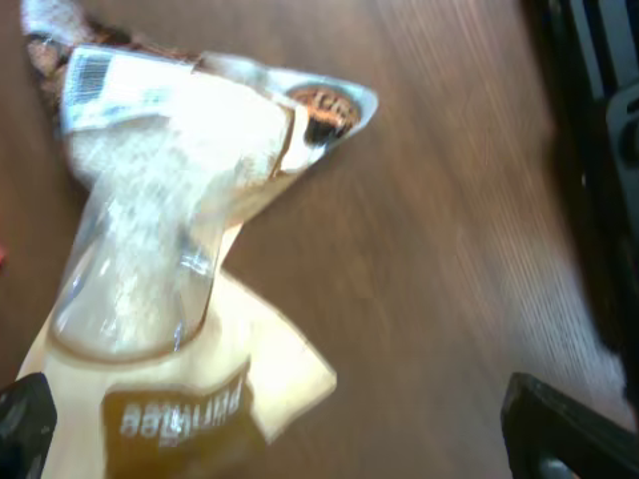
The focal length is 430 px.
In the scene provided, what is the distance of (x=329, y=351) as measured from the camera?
0.26m

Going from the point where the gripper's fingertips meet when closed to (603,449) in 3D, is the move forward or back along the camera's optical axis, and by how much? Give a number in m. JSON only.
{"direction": "back", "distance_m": 0.025}

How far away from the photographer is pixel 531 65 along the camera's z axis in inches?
9.36

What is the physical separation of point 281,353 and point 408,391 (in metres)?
0.11

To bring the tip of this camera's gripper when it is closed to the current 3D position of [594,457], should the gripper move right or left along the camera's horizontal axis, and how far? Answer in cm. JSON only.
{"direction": "right", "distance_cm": 5.2}

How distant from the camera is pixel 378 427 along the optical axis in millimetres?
282

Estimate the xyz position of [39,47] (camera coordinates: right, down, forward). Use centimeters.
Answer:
(-11.6, -8.0, 16.7)

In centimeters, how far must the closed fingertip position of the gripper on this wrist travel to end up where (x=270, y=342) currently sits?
11.3

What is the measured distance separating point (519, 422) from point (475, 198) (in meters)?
0.18

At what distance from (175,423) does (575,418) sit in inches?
5.62

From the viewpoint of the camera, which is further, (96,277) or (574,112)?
(574,112)

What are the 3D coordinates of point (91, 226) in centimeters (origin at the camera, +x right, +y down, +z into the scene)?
(-9.1, -0.5, 16.4)

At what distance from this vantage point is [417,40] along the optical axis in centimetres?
22.1

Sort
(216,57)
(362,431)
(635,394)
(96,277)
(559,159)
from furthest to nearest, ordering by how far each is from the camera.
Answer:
(635,394) → (362,431) → (559,159) → (216,57) → (96,277)

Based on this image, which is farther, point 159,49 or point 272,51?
point 272,51

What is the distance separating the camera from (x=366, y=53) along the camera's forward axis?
0.22 metres

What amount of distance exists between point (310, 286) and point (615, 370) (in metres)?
0.23

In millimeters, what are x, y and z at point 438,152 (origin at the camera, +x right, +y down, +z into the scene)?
(64, -47, 240)

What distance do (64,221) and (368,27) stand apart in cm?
17.9

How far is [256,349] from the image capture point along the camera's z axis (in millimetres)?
193

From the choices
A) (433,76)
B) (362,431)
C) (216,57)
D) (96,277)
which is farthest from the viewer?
(362,431)

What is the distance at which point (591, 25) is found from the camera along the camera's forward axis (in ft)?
0.72

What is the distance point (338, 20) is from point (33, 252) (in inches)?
7.50

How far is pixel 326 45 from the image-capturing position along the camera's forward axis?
0.694 feet

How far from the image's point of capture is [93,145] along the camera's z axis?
0.16 metres

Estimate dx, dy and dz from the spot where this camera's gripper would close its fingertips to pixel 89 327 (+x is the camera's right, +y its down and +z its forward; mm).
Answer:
(-80, -1, 64)

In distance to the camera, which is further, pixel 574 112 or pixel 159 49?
pixel 574 112
